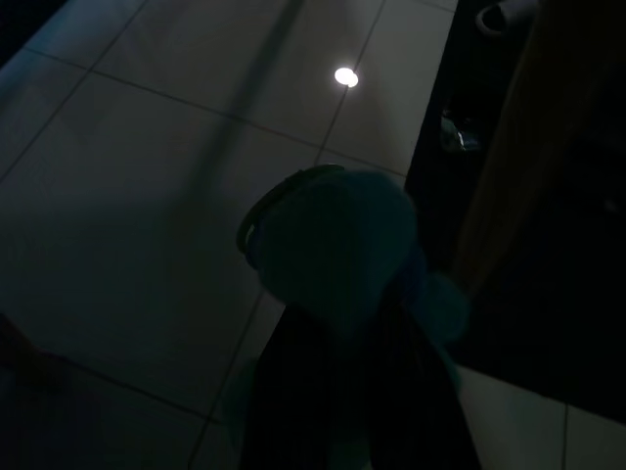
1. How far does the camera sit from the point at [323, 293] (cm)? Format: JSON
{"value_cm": 7.8}
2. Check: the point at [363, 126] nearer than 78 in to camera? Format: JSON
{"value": true}
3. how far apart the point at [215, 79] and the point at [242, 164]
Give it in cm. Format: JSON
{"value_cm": 24.3}
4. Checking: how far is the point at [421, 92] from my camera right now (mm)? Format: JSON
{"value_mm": 947}
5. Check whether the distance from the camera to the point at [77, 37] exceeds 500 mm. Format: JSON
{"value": true}
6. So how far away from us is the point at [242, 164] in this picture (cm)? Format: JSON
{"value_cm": 84.1}
